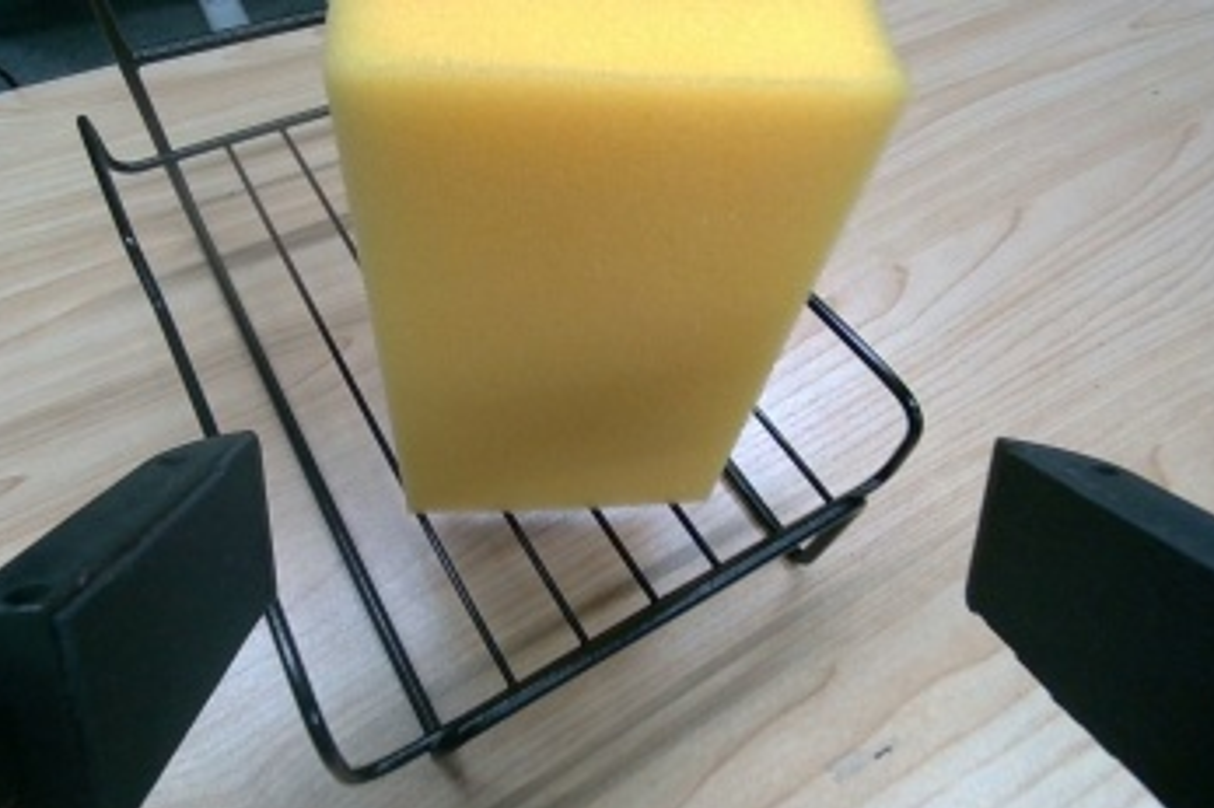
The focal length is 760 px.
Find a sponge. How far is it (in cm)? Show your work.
Position in the image: (596, 246)
Endpoints: (362, 255), (827, 255)
Size in pixels = 827 - 362 = 465 px
Actual size ~ 6.6 cm
Depth = focal length * actual size / size in pixels = 760 * 6.6 / 465 = 10.8 cm
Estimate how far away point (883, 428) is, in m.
0.234
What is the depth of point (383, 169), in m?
0.093
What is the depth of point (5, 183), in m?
0.267
